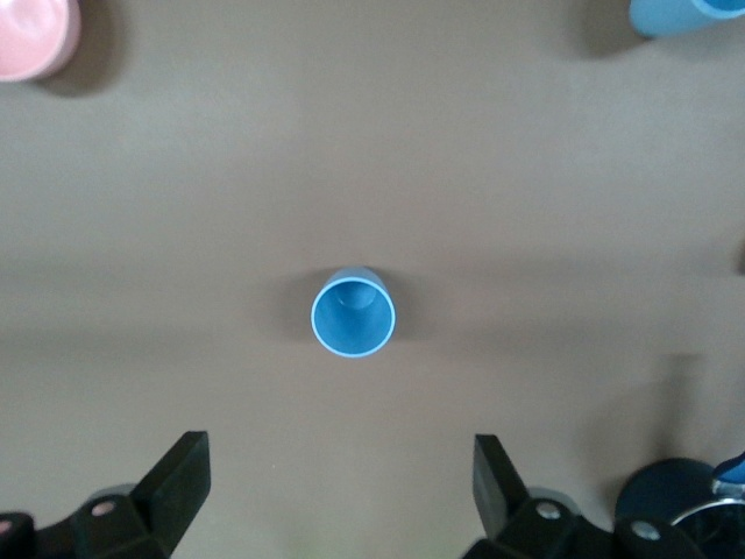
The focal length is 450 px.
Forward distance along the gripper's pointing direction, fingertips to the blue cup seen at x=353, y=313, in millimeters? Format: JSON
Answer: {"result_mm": 358}
